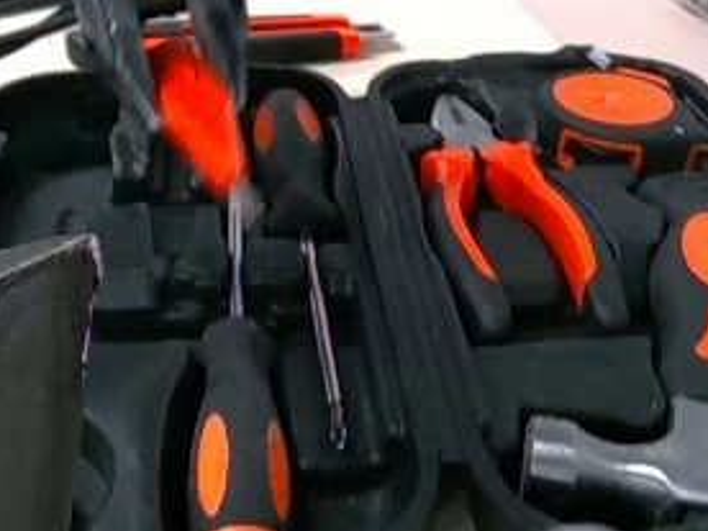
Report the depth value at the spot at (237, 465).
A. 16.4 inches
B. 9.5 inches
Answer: B. 9.5 inches
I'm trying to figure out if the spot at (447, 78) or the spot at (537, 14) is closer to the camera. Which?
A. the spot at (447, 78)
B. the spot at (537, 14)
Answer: A. the spot at (447, 78)
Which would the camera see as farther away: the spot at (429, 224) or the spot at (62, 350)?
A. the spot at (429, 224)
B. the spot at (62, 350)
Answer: A. the spot at (429, 224)
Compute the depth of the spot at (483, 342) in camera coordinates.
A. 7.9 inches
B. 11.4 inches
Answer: B. 11.4 inches
